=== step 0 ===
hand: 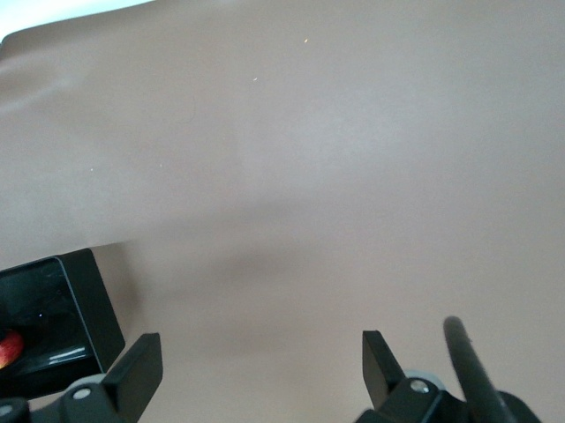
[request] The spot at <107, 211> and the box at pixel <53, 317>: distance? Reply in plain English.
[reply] It comes to 25.3 centimeters.
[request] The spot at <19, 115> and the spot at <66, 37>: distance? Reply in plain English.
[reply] Straight line: 17.8 centimeters.
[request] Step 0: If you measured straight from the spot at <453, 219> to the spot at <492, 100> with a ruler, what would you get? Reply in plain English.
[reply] 22.7 centimeters or so.
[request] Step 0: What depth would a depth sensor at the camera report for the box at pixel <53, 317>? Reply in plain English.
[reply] I'd say 69.9 centimeters.
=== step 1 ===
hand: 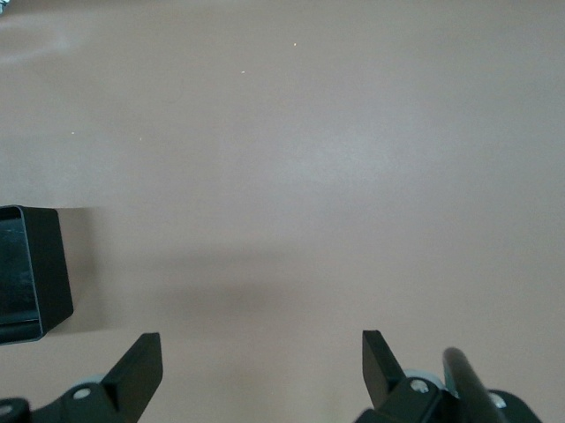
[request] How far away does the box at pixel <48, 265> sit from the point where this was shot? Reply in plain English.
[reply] About 63.2 centimeters from the camera.
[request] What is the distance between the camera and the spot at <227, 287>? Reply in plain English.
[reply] Its depth is about 68.9 centimeters.
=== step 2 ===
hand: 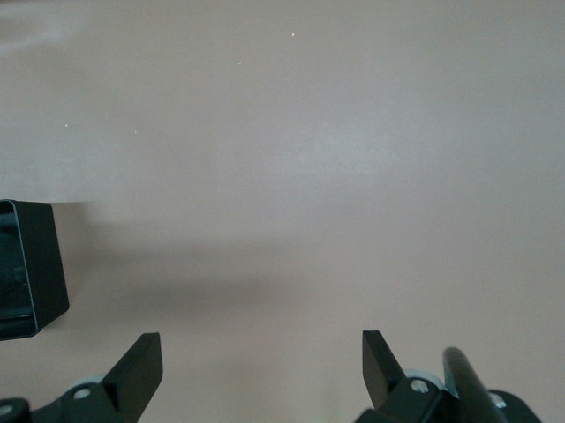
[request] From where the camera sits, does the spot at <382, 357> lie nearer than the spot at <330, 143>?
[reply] yes
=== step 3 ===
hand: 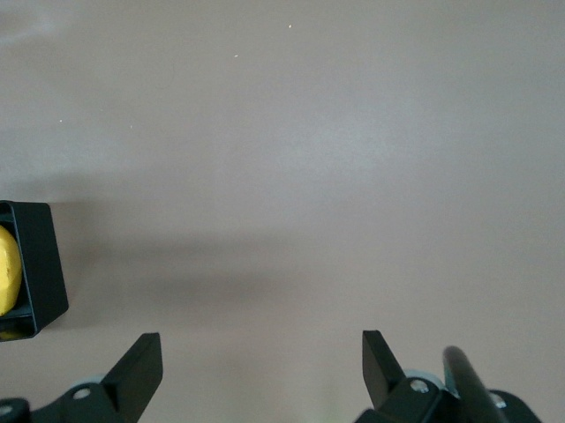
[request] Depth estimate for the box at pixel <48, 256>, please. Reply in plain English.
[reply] I'd estimate 64.7 centimeters.
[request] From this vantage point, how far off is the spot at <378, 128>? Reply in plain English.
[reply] Looks like 64.1 centimeters.
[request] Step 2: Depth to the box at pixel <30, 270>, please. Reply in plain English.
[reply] Approximately 58.8 centimeters.
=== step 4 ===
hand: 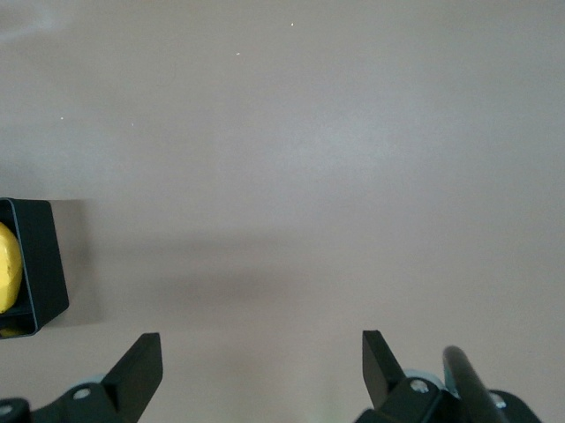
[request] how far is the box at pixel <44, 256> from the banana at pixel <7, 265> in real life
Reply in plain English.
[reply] 6.0 centimeters
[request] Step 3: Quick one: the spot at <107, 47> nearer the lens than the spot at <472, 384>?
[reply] no
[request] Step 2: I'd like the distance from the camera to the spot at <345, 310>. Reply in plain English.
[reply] 67.9 centimeters from the camera.
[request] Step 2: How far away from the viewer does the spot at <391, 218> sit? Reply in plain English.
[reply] I'd say 66.2 centimeters.
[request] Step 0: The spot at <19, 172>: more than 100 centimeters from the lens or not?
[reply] no
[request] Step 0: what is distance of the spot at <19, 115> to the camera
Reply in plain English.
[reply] 65.8 centimeters.
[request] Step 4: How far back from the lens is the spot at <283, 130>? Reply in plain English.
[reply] It's roughly 64.7 centimeters from the lens.
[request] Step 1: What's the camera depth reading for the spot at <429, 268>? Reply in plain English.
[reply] Depth: 67.2 centimeters.
